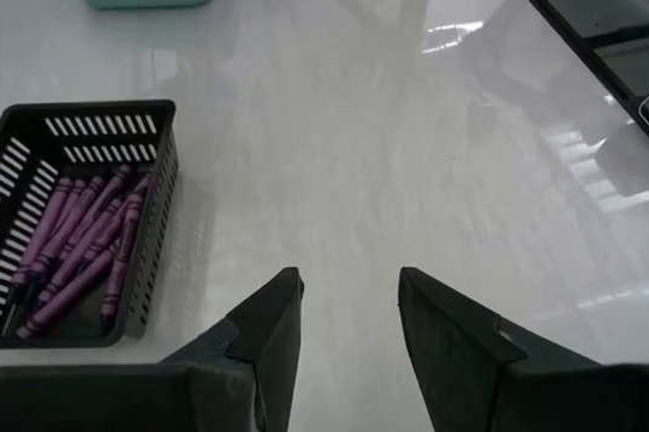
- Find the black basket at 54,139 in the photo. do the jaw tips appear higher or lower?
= lower
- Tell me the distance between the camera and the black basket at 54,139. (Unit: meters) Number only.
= 0.273
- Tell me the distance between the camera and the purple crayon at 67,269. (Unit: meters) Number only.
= 0.245
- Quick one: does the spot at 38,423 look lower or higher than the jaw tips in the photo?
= lower
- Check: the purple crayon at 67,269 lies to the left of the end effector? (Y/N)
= Y
